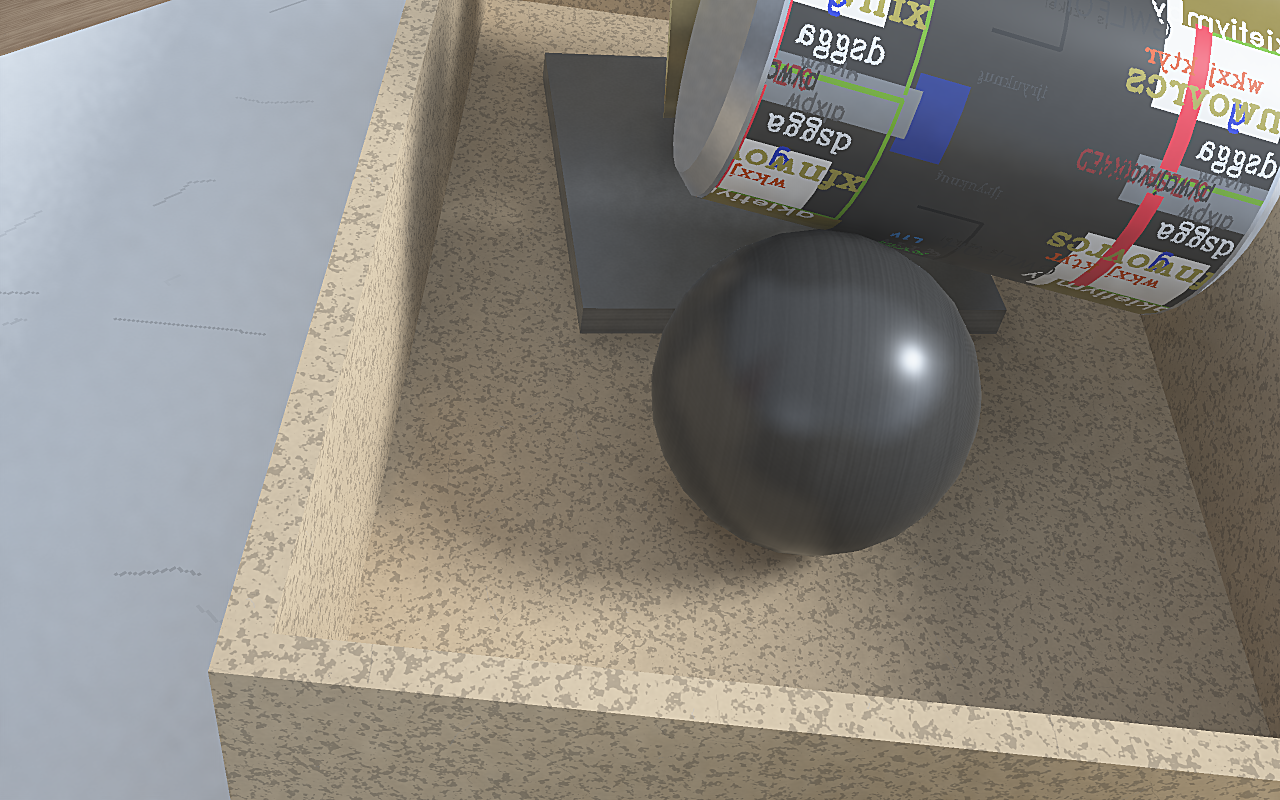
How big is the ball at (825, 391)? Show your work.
Physical size ~ 6.4 cm
Opposite edges: (652, 413), (978, 372)
Apparent size = sqrt((978 - 652)**2 + (413 - 372)**2) = 329 px
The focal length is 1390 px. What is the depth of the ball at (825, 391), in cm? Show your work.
Depth = focal length * physical size / apparent size = 1390 * 6.4 / 329 = 27.0 cm
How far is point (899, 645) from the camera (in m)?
0.285
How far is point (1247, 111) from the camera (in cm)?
26.1
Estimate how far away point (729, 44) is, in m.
0.265
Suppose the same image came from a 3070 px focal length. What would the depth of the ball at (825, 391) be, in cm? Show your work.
Depth = focal length * physical size / apparent size = 3070 * 6.4 / 329 = 59.7 cm
